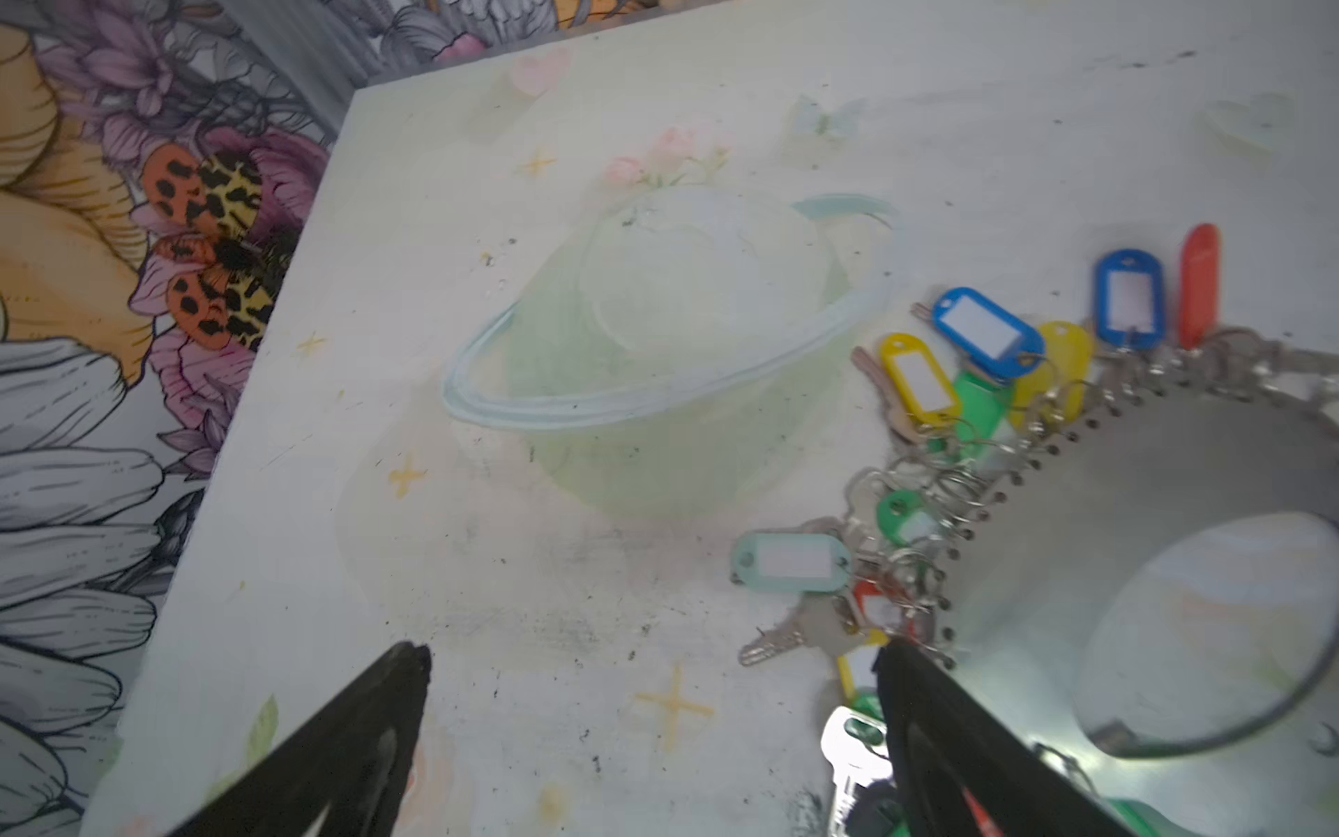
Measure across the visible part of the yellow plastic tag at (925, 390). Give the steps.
Real size ~ 4.7 cm
Edges: (894, 334), (945, 425)
Size in the image = sqrt((945 - 894)**2 + (425 - 334)**2) = 104 px
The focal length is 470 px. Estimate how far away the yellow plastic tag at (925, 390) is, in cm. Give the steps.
Depth = focal length * real size / size in the image = 470 * 4.7 / 104 = 21.2 cm
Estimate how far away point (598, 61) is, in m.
0.360
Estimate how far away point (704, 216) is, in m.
0.285
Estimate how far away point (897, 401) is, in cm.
21.9
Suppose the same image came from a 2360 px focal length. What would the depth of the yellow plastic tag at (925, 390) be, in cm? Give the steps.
Depth = focal length * real size / size in the image = 2360 * 4.7 / 104 = 106.7 cm
